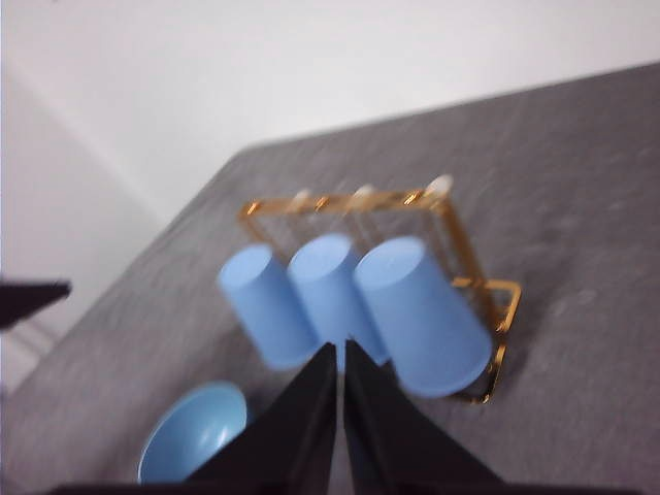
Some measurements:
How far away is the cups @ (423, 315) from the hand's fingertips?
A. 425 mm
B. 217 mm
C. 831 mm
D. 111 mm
B. 217 mm
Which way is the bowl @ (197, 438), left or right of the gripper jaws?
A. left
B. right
A. left
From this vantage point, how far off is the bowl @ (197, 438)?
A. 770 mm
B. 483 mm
B. 483 mm
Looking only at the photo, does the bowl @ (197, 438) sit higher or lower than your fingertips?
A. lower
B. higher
A. lower
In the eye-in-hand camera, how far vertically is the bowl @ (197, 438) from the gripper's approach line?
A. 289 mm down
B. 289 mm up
A. 289 mm down
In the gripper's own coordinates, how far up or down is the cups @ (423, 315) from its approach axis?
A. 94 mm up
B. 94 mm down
B. 94 mm down
